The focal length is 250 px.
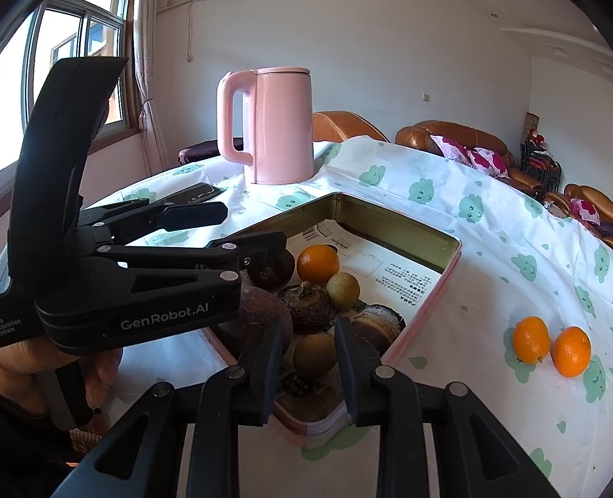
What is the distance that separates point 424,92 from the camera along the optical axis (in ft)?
7.313

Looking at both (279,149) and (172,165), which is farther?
(172,165)

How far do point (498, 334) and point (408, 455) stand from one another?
184 millimetres

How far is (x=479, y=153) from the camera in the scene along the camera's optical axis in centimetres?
221.7

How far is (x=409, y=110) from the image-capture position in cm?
232.9

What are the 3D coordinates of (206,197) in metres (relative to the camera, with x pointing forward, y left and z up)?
(0.375, 0.162, 0.085)

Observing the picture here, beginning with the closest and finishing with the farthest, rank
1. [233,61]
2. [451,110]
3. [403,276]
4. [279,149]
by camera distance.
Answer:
[403,276], [279,149], [233,61], [451,110]

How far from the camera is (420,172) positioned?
399 mm

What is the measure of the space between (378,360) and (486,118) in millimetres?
3972

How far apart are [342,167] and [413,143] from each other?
2221 mm

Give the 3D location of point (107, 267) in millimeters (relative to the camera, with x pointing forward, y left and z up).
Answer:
(72, 76, -6)

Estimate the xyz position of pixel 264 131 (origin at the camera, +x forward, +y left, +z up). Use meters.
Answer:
(0.385, 0.071, 0.201)

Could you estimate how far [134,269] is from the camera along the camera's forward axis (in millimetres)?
76

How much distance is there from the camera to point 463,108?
236.9 centimetres

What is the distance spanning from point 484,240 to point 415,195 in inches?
5.74

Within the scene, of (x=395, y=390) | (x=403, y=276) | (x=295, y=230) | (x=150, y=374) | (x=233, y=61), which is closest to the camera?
(x=395, y=390)

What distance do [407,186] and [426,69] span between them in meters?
2.863

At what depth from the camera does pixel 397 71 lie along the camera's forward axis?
6.766 feet

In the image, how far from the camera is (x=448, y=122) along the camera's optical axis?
2.308m

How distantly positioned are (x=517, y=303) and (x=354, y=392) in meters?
0.233

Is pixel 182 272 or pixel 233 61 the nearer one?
pixel 182 272

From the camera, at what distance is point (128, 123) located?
4.783 ft

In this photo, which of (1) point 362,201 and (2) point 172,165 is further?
(2) point 172,165
